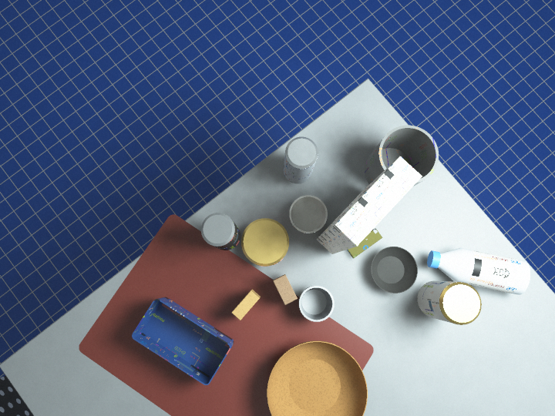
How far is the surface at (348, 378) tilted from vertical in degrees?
57

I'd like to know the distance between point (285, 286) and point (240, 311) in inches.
3.4

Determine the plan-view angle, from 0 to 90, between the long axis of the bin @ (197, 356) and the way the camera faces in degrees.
62

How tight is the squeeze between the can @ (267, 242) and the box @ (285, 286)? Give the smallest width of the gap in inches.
0.9

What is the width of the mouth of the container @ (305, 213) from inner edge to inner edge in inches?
2.4

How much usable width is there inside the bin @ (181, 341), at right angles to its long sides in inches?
2.9

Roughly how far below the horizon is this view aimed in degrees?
82

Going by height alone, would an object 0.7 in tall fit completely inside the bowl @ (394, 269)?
Yep

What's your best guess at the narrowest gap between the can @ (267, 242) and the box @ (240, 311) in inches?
1.7

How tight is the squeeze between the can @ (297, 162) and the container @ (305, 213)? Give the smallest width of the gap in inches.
1.1

